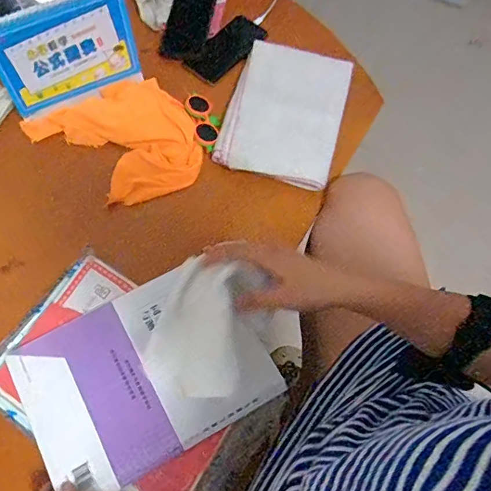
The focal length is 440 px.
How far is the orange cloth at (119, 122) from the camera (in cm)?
69.5
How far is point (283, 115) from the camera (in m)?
0.692
